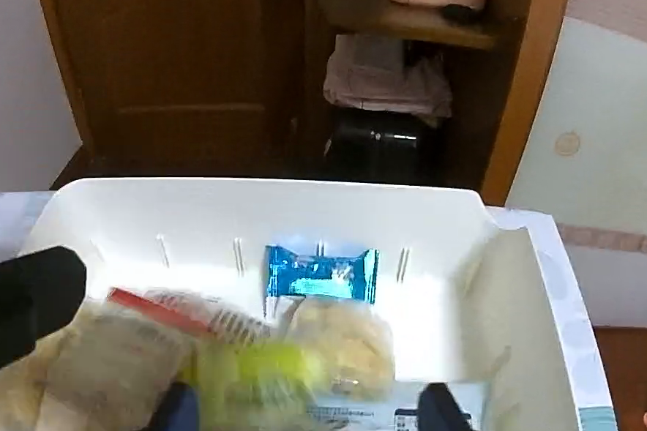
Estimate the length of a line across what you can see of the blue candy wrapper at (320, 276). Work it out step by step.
True span ~ 7.5 cm
Edges: (265, 274), (376, 278)
Span in the image = sqrt((376 - 265)**2 + (278 - 274)**2) = 111 px
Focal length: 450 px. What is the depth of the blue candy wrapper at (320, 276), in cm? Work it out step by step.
Depth = focal length * true span / span in the image = 450 * 7.5 / 111 = 30.4 cm
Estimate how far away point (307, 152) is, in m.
1.419
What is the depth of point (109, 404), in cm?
19.9
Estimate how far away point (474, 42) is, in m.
0.596
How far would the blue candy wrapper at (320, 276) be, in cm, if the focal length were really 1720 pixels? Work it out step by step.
Depth = focal length * true span / span in the image = 1720 * 7.5 / 111 = 116.2 cm
